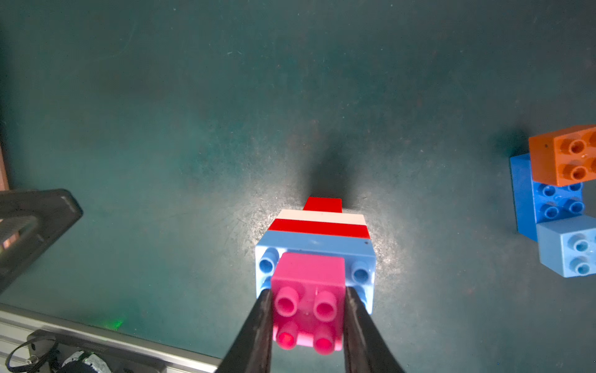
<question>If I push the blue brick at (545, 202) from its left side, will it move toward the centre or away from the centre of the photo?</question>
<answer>Away from the centre.</answer>
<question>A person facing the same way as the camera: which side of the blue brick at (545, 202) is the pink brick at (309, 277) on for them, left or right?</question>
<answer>Left.</answer>
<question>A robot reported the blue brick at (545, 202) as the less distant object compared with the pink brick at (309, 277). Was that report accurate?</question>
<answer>No.</answer>
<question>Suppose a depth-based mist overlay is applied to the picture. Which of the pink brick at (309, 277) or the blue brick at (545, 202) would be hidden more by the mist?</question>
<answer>The blue brick.</answer>
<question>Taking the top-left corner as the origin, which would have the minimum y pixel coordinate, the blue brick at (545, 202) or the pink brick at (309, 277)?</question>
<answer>The blue brick.</answer>
